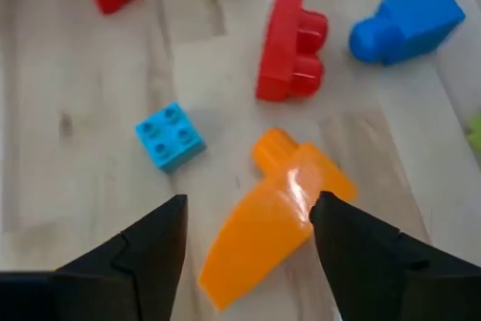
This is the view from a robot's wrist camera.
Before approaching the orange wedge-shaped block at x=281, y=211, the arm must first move 2 cm right and 3 cm down.
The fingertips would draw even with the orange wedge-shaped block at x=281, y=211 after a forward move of 4 cm.
